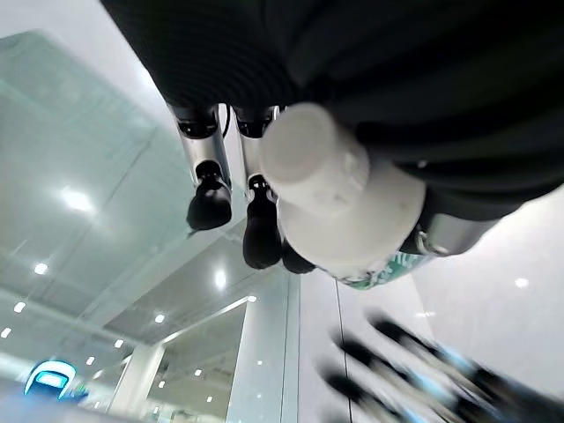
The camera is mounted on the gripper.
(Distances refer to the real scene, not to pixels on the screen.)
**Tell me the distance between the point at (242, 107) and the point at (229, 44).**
2.5 cm

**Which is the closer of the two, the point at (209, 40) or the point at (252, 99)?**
The point at (209, 40)

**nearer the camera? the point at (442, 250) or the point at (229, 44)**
The point at (229, 44)

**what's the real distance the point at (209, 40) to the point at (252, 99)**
2.2 cm

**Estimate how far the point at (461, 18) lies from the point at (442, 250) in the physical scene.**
6.6 cm

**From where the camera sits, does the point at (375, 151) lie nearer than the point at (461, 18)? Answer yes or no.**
No

